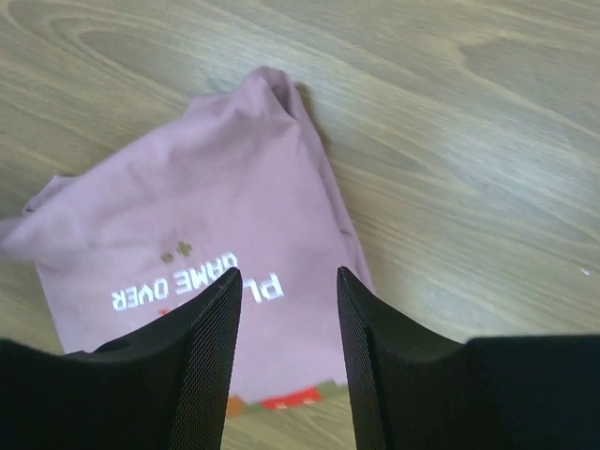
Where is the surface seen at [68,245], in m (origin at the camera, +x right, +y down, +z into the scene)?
(-0.156, 0.012, 0.243)

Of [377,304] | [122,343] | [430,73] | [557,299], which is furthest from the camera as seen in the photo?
[557,299]

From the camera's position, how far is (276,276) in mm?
214

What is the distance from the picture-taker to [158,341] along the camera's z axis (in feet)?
0.256

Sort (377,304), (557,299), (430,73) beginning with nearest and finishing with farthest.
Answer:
(377,304)
(430,73)
(557,299)

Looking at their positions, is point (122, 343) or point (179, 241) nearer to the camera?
point (122, 343)

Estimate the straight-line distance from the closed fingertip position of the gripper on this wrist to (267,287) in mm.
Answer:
70

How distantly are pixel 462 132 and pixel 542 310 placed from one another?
0.417 ft

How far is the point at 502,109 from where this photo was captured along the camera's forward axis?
0.684ft

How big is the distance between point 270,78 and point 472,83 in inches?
4.50

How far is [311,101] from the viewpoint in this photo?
0.225 metres

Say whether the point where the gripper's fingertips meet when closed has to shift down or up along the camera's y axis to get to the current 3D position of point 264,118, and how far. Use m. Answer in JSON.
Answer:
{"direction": "up", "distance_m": 0.079}

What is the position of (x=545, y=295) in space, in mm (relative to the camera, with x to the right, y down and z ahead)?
(155, 44, 233)

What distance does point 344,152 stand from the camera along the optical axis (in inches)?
9.06

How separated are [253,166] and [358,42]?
0.094m

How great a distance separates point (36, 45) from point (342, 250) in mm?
247

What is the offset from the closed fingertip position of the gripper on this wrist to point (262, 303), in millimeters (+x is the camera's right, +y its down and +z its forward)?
(-18, 26, 70)

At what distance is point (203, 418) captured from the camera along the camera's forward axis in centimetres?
9.2

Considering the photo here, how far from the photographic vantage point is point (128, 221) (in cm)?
23.2

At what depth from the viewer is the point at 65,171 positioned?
26.8 cm

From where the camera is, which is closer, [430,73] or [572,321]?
[430,73]

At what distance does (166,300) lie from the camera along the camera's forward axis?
24.9cm

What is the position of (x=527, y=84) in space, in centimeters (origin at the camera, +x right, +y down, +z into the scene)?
(12.5, -7.9, 20.3)

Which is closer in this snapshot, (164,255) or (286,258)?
(286,258)

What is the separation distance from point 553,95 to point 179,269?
9.69 inches

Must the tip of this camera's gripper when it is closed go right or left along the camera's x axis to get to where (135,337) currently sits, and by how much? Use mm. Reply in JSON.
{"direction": "left", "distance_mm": 31}

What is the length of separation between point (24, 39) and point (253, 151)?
7.30 inches
